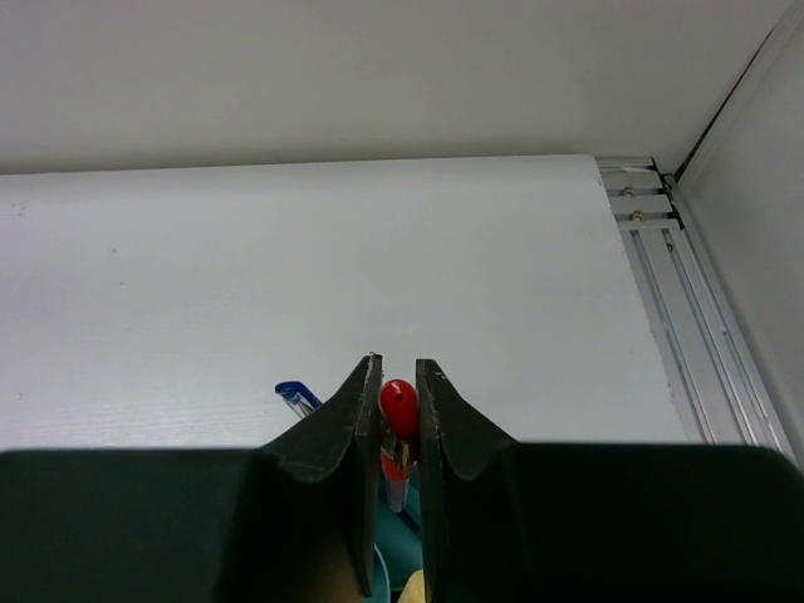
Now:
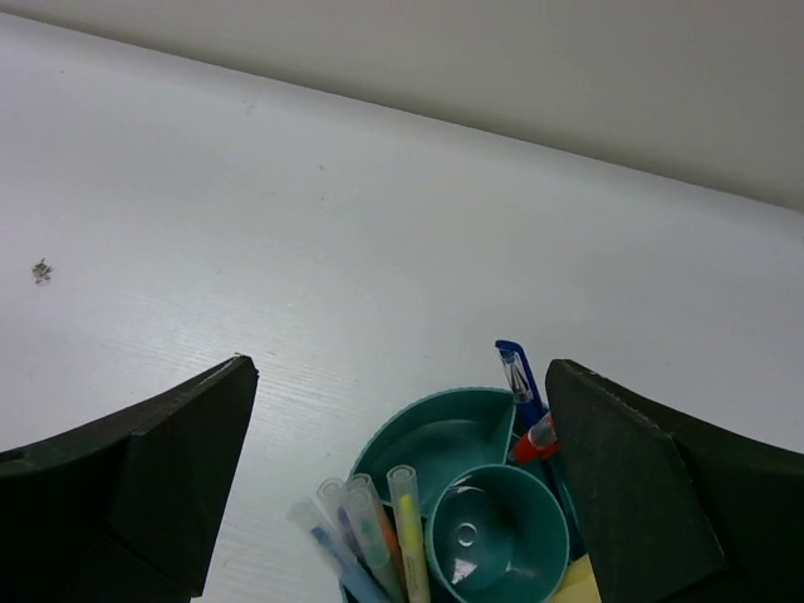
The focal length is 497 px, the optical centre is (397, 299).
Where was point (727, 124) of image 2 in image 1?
[491, 94]
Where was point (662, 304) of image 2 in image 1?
[487, 279]
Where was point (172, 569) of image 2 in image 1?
on the gripper
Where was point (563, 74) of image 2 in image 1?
[322, 89]
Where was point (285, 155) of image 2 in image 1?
[73, 247]
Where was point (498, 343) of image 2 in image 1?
[277, 388]
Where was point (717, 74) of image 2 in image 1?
[458, 52]
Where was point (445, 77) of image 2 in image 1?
[214, 122]
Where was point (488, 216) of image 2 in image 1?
[298, 246]
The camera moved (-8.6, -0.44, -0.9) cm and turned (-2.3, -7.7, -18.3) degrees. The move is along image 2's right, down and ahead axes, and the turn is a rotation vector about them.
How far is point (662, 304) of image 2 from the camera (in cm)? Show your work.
Match in image 1: (487, 279)
Lens distortion: small
With the camera's turn undone = (487, 279) rotated by (2.3, 7.7, 18.3) degrees = (562, 299)
Shift in x = 562 - 662 = -100 px
Pixels from centre = 562 - 397 = 165 px
Depth = (focal length × move right - pixels from centre × move ahead) / shift = (497 × (-8.6) - 165 × (-0.9)) / (-100) = (-4274.2 - (-148.5)) / (-100) = -4125.7 / (-100) = 41.3 cm
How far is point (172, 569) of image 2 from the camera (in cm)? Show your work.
Match in image 1: it moves with the camera, so can't triangulate
Estimated depth ≈ 9.8 cm
